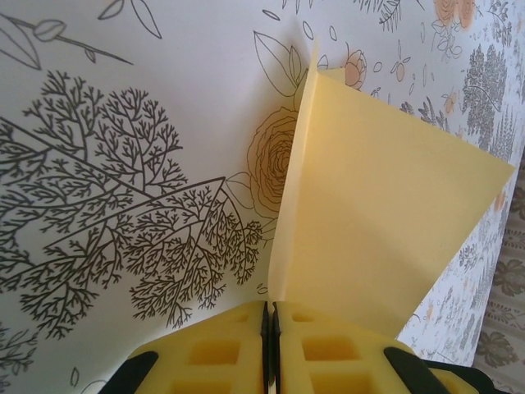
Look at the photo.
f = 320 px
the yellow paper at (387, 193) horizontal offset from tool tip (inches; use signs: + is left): -1.8
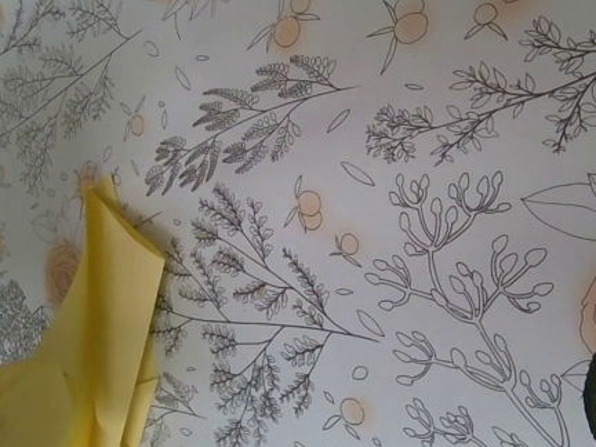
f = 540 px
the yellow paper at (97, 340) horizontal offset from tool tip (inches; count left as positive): +4.1
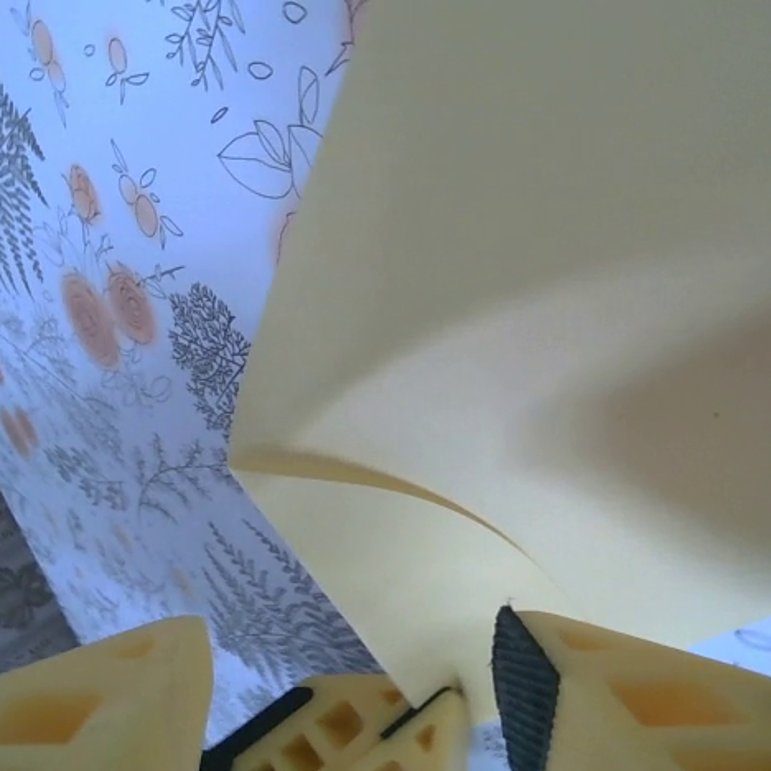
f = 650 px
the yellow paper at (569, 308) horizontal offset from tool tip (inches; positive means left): -1.3
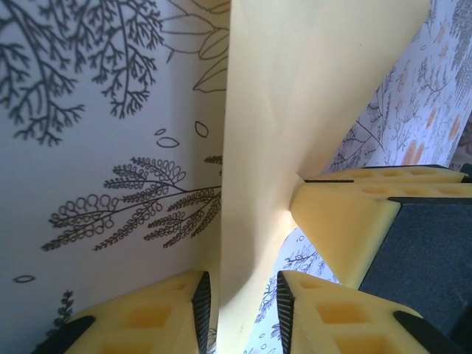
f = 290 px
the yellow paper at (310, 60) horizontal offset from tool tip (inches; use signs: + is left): -0.9
